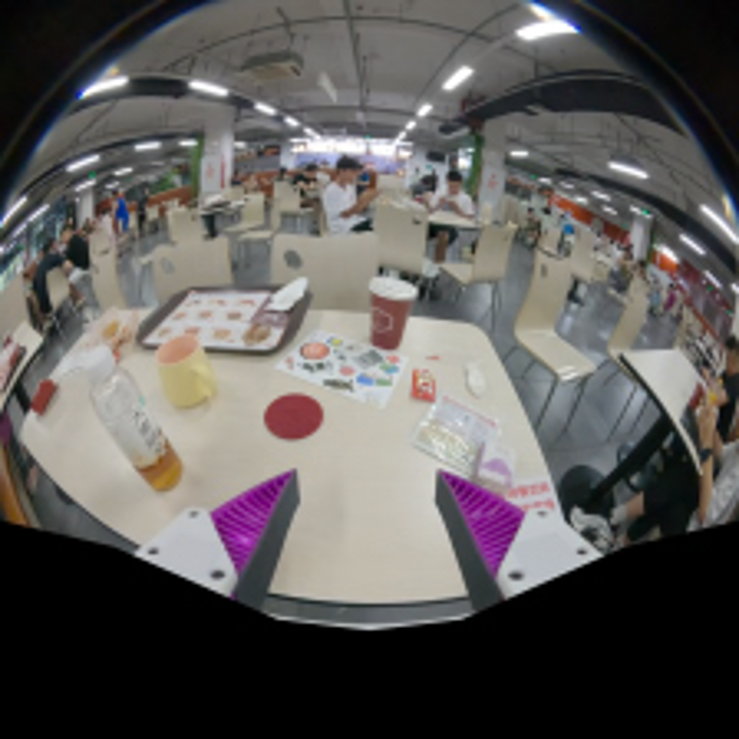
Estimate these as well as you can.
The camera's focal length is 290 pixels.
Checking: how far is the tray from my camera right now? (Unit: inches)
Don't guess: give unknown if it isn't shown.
Approx. 24.1 inches
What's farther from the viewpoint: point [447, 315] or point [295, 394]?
Point [447, 315]
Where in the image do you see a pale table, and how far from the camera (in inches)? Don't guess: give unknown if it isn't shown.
[331, 480], 13.5 inches
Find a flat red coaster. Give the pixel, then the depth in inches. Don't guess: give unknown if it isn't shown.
[295, 417], 16.5 inches
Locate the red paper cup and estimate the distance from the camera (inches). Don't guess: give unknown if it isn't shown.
[390, 311], 20.3 inches
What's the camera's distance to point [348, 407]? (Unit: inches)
Approx. 17.6 inches
